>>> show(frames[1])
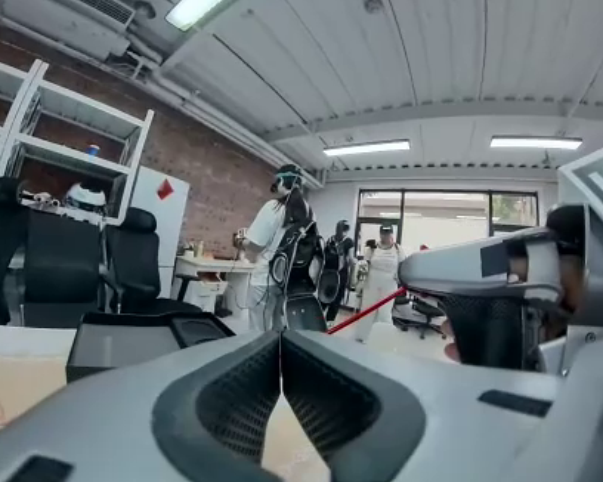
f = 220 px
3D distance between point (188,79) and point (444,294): 309 centimeters
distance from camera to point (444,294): 13 centimeters
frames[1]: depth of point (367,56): 165 centimeters
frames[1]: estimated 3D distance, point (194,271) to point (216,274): 30 centimeters
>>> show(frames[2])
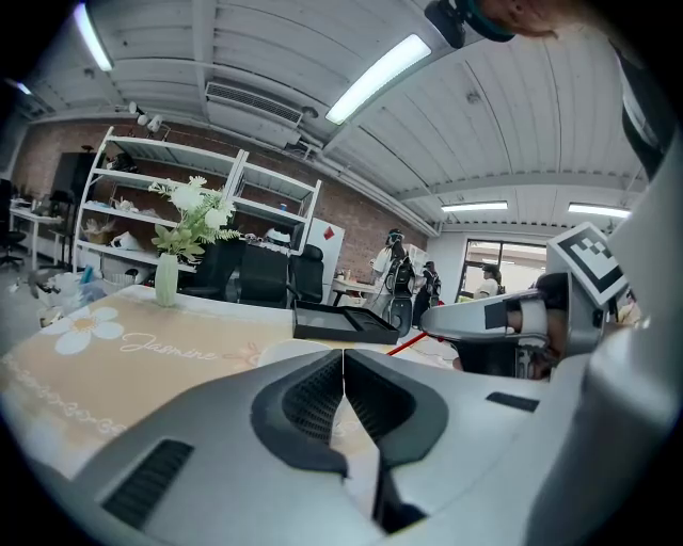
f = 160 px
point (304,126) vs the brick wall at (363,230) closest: Point (304,126)
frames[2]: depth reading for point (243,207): 169 centimeters
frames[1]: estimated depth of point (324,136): 326 centimeters
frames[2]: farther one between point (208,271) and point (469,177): Point (469,177)
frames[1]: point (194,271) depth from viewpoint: 217 centimeters
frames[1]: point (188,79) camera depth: 206 centimeters
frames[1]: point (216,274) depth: 243 centimeters
